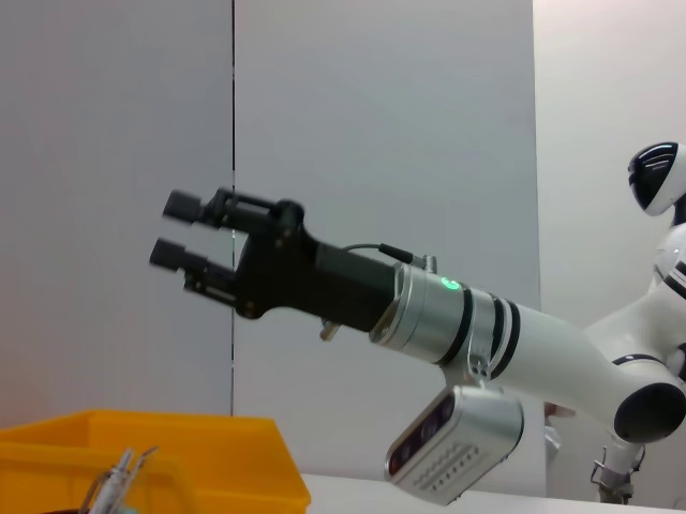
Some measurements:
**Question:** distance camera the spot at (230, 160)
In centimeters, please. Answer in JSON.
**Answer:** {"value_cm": 90.1}

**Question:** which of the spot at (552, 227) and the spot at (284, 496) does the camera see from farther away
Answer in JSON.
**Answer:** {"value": "spot at (552, 227)"}

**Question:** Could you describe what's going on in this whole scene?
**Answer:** A white robot arm with a black two-fingered gripper reaches across the view in front of plain pale panels, with a silver camera-like device mounted beneath it. An orange-yellow bin sits at the lower left, and part of another white robot arm is visible in the background at the right.

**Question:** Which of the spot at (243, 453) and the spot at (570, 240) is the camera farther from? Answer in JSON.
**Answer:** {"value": "spot at (570, 240)"}

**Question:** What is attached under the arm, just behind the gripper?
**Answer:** A silver, camera-like device with a dark front and slotted vents is mounted under the arm.

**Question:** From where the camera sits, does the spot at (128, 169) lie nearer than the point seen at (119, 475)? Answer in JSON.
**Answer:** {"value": false}

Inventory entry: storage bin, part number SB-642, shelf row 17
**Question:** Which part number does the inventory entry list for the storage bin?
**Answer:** The entry lists part number SB-642.

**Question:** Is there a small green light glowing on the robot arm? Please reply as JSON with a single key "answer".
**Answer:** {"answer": "yes"}

